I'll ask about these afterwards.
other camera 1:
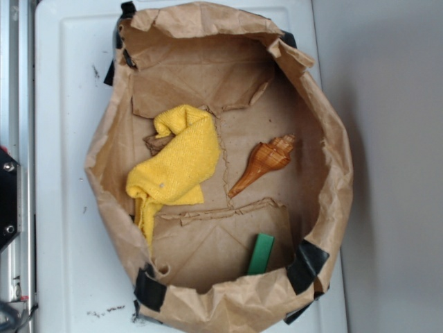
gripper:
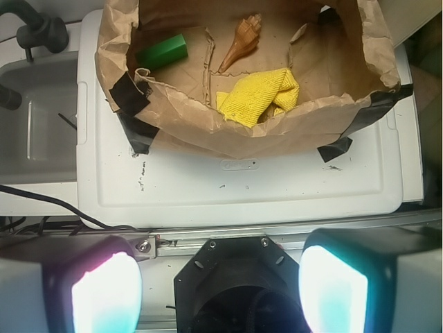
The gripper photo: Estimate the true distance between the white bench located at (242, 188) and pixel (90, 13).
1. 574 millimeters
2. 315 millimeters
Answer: 2.
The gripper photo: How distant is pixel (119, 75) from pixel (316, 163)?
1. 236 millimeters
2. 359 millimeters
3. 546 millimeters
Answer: 1.
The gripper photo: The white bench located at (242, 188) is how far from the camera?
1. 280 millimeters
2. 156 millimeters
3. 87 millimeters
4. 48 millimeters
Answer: 1.
